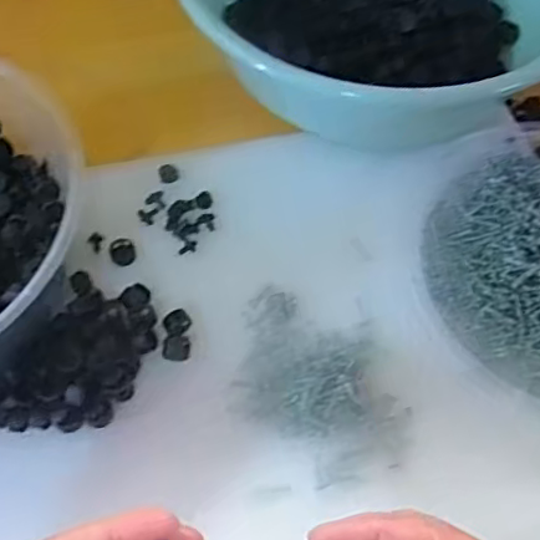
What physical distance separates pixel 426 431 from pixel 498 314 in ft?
0.307

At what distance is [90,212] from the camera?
1.677 feet

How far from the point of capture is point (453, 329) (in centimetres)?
47.2

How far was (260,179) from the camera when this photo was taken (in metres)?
0.526

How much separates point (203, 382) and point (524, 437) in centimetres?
19.9

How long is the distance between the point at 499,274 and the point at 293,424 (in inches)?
6.79

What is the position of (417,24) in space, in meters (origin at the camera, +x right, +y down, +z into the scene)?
(0.116, -0.194, 0.564)

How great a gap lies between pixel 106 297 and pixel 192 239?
2.88 inches

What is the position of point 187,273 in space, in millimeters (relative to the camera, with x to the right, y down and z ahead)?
(-56, 2, 491)

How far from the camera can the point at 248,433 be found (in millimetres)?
435

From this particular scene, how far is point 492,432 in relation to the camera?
44.6 cm

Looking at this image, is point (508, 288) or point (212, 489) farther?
point (508, 288)

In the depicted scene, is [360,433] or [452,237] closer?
[360,433]

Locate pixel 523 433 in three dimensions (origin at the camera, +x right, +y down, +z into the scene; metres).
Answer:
(0.155, 0.100, 0.444)

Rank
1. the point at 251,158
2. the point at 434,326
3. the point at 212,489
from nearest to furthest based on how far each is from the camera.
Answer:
the point at 212,489
the point at 434,326
the point at 251,158

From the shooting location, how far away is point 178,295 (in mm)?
479

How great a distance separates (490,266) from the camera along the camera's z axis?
1.594 ft

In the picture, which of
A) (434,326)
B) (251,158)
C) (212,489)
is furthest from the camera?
(251,158)

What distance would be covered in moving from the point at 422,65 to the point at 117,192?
0.251 metres

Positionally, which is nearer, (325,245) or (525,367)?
(525,367)

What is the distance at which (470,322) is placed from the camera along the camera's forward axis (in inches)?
18.62

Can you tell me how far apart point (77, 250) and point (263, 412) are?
0.171 meters

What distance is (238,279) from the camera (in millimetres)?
490
